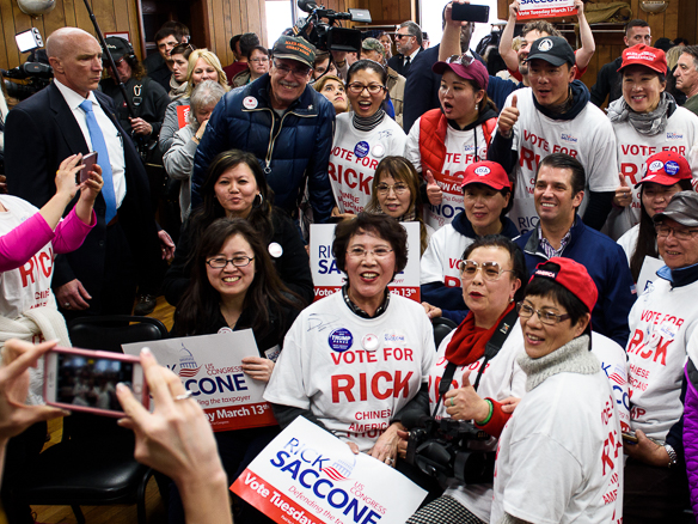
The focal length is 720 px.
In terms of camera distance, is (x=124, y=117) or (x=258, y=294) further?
(x=124, y=117)

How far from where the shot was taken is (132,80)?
6351mm

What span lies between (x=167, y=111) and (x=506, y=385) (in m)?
4.19

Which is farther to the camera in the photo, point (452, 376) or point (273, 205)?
point (273, 205)

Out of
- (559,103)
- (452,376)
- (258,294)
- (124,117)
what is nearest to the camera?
(452,376)

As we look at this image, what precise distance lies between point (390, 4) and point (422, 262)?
8.46 metres

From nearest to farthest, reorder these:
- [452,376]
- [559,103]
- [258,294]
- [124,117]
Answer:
1. [452,376]
2. [258,294]
3. [559,103]
4. [124,117]

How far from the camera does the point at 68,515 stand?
3.17 m

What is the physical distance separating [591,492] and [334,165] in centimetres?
255

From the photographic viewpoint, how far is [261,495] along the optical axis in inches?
88.4

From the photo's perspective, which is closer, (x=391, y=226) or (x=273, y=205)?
(x=391, y=226)

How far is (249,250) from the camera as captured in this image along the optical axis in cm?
278

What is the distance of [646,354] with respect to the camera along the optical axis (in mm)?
2505

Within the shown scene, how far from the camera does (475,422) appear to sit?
2123 mm

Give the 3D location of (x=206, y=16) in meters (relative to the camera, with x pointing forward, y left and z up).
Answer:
(8.67, 1.67, 2.88)

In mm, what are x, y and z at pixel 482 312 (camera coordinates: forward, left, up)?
(2405, -449, -171)

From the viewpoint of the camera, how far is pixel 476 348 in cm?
235

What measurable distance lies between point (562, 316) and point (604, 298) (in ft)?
3.54

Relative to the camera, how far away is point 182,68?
6465 mm

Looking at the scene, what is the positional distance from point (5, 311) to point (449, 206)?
2.06 metres

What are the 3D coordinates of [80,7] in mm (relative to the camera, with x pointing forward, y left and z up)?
(7424, 2661, 2525)

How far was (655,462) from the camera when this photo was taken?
2302 mm

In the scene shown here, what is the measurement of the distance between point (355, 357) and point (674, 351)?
1.10m
